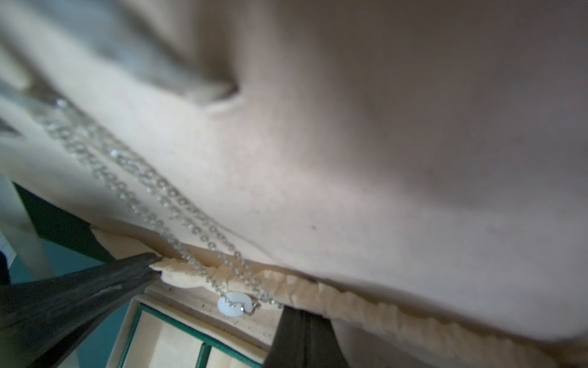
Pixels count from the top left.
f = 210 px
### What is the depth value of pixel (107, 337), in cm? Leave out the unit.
14.0

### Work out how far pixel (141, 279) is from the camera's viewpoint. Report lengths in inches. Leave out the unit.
4.1

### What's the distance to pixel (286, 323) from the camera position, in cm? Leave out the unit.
7.0

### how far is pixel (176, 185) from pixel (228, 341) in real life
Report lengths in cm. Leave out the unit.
9.7

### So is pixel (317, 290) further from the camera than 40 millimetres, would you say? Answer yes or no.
yes

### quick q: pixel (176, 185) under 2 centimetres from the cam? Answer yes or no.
no

